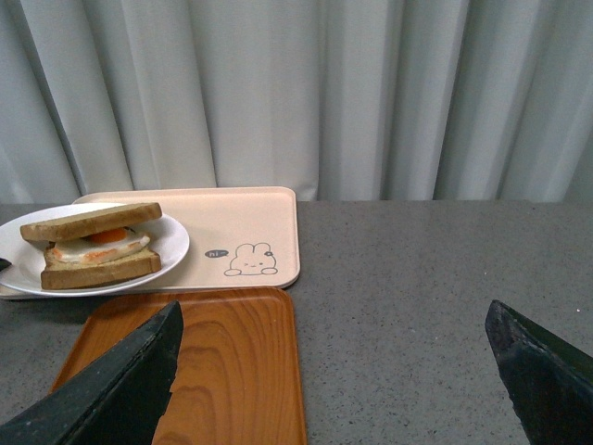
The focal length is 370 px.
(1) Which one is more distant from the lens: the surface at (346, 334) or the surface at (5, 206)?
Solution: surface at (5, 206)
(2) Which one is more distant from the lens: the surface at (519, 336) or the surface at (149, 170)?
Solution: surface at (149, 170)
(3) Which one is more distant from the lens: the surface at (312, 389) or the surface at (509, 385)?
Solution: surface at (312, 389)
